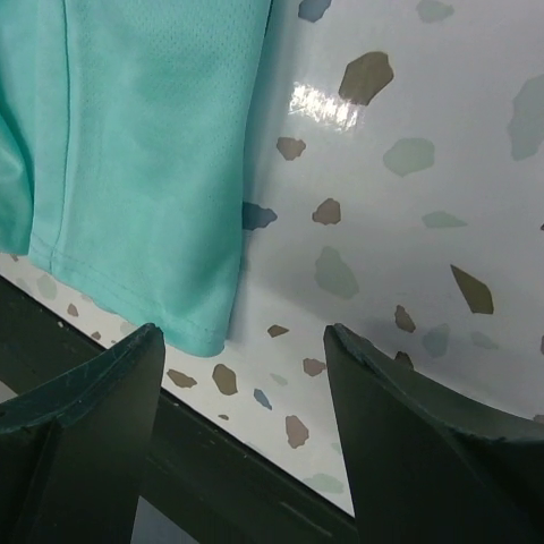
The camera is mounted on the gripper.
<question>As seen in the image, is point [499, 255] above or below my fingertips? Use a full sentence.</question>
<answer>Point [499, 255] appears above the fingertips in the image.</answer>
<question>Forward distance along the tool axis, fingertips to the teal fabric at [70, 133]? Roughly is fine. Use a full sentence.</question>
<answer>Measured along the approach axis, the fingertips are short of the teal fabric at [70, 133] by 8 cm.</answer>
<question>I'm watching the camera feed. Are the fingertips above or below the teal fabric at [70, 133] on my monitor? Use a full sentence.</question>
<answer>In the photo, the fingertips are below the teal fabric at [70, 133].</answer>
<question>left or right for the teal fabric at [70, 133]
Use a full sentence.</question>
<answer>Compared with the jaws, the teal fabric at [70, 133] is off to the left.</answer>
